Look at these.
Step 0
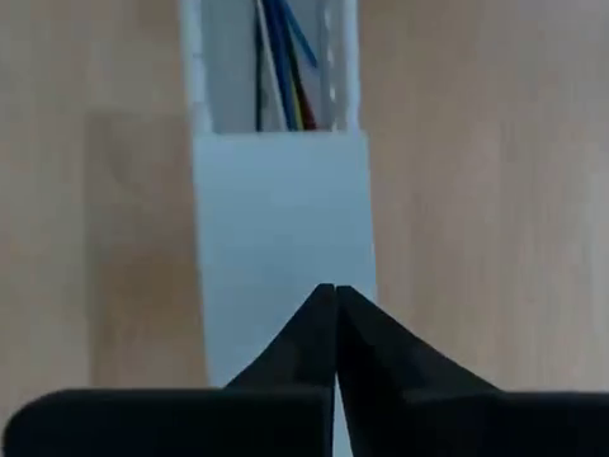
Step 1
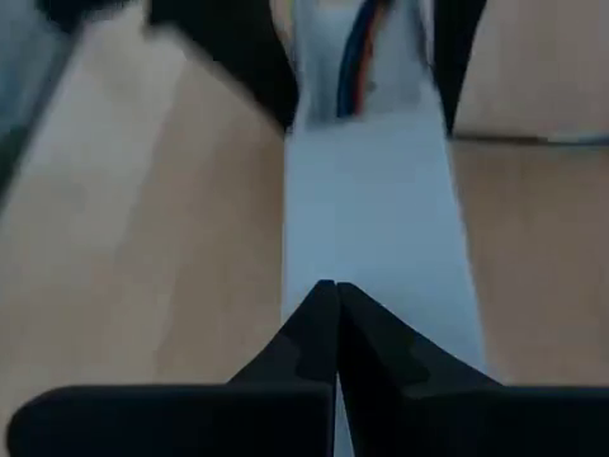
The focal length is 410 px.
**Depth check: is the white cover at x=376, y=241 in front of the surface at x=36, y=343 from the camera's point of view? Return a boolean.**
true

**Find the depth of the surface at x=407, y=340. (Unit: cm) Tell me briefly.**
I'd estimate 7.2 cm.

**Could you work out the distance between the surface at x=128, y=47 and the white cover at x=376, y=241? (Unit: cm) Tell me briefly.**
Close to 23.8 cm.

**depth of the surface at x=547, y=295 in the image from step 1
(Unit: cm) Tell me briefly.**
13.1 cm.

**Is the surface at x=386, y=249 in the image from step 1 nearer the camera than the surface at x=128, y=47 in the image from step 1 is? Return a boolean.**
true

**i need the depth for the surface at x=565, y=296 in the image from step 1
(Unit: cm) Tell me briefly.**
Roughly 12.9 cm from the viewpoint.

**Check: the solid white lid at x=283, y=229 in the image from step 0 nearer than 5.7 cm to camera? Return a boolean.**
false

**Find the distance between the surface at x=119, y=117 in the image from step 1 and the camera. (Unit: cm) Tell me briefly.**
Around 24.2 cm.

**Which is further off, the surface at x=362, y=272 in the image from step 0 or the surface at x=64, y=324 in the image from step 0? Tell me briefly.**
That's the surface at x=64, y=324 in the image from step 0.

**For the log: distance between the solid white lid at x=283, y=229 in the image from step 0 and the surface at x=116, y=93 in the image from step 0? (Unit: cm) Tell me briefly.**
Close to 9.4 cm.

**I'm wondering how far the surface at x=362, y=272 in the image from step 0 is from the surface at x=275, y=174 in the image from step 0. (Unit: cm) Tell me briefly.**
It comes to 3.9 cm.

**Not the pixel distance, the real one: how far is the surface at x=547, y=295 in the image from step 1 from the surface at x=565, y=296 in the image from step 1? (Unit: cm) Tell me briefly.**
Best guess: 0.5 cm.

